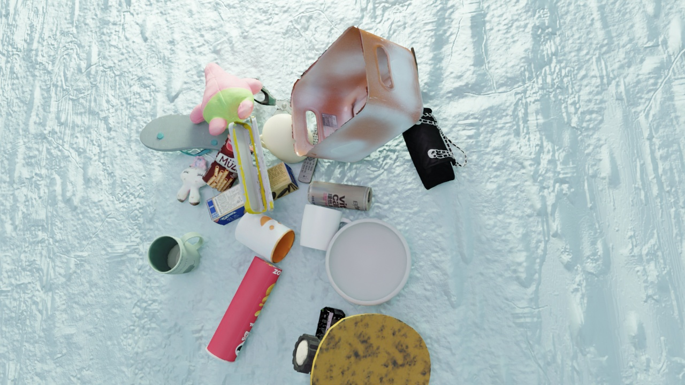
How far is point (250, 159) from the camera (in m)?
1.027
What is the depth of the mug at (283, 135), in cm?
110.8
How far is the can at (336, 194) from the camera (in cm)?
107.4
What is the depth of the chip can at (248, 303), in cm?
105.4
